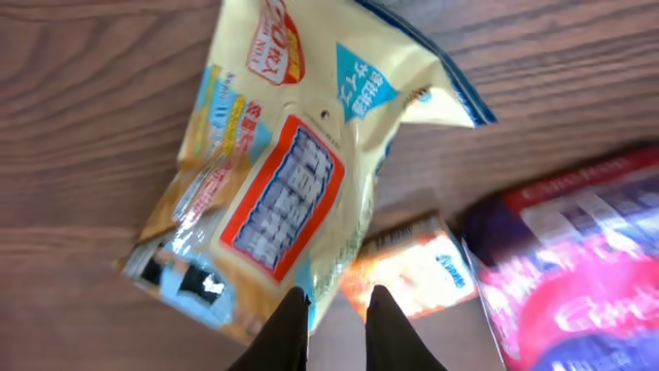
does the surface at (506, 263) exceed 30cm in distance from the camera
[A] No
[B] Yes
[A] No

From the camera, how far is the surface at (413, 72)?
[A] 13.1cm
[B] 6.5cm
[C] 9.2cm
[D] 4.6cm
[A] 13.1cm

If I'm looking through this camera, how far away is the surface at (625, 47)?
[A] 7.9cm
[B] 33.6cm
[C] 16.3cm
[C] 16.3cm

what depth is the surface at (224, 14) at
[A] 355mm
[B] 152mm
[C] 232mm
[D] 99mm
[B] 152mm

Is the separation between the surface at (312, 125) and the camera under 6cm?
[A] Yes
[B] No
[B] No

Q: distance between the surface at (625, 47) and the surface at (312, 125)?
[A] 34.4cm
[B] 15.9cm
[B] 15.9cm

